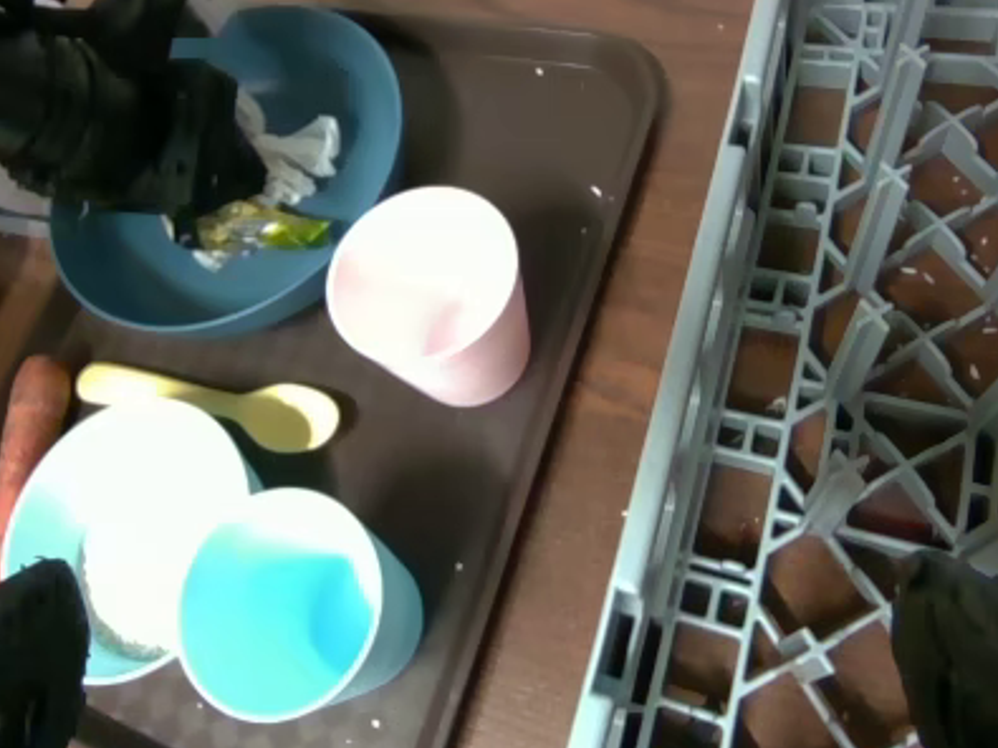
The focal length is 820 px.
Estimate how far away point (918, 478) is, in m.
0.299
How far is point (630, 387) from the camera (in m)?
0.368
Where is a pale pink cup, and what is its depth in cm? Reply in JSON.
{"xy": [425, 289], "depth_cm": 36.2}
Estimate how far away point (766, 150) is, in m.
0.354
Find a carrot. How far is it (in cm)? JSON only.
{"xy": [39, 398], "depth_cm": 41.7}
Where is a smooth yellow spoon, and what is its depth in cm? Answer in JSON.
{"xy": [286, 415], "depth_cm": 39.2}
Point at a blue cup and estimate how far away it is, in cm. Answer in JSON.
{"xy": [304, 605], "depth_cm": 34.9}
